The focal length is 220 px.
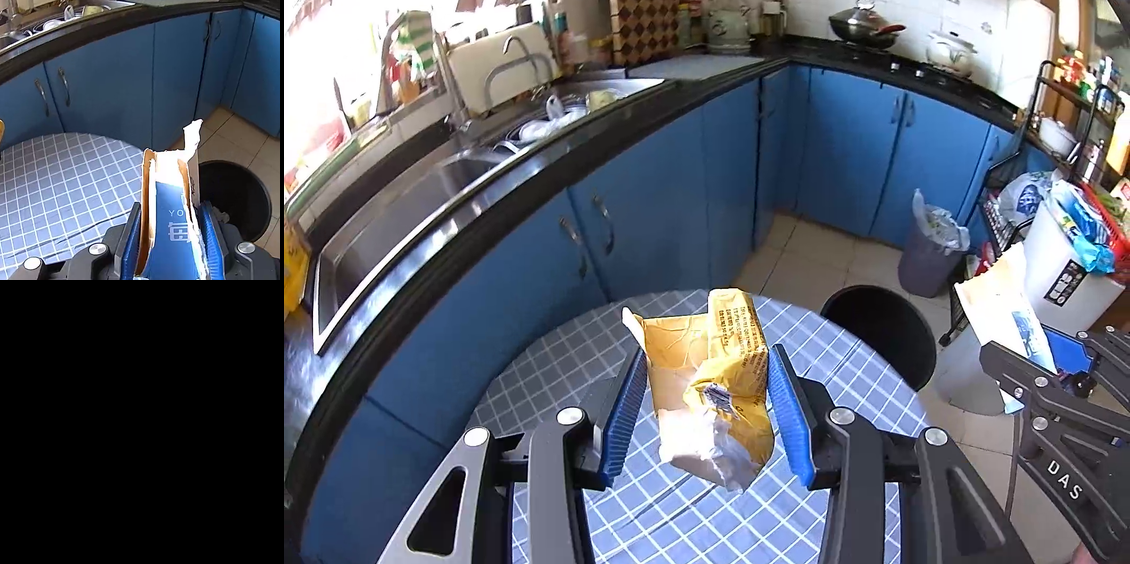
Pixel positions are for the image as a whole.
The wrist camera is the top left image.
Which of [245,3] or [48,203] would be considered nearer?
[48,203]

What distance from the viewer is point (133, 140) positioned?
91.4cm

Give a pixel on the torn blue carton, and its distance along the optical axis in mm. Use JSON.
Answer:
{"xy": [172, 223], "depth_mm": 103}

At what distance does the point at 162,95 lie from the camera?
2.962ft

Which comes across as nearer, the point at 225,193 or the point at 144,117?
the point at 225,193

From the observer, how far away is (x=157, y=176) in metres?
0.123

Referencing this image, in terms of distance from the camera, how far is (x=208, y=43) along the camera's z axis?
922 mm

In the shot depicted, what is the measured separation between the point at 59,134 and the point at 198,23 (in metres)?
0.700

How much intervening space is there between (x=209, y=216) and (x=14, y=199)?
0.404m

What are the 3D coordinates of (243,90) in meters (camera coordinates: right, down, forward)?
(0.653, -0.326, 1.276)

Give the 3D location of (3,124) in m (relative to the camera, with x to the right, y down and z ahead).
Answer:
(-0.114, -0.014, 0.157)

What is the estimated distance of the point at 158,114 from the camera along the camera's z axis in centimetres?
95.9

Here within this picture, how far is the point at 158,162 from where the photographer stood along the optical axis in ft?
0.437

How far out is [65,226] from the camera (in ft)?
1.105

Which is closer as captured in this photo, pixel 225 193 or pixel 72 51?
pixel 72 51

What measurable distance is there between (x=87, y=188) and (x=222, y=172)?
33.2 centimetres

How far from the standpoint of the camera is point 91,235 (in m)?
0.326

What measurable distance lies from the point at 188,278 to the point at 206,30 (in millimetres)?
995
